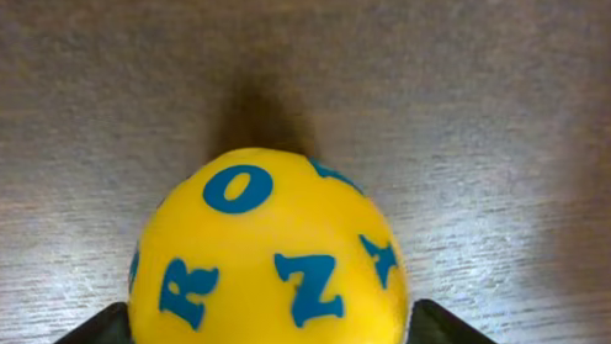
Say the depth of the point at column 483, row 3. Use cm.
11.1
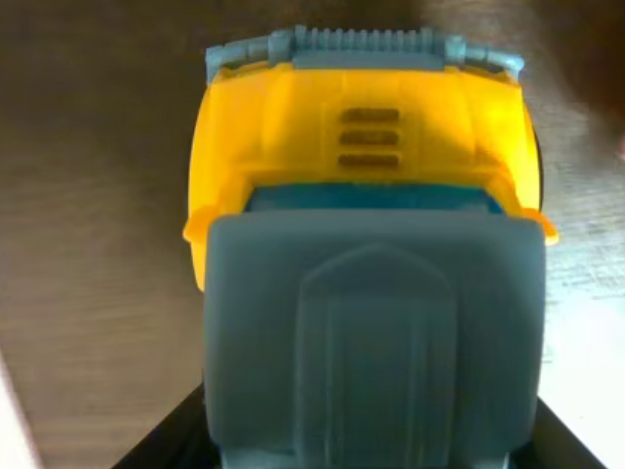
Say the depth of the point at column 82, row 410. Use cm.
16.3
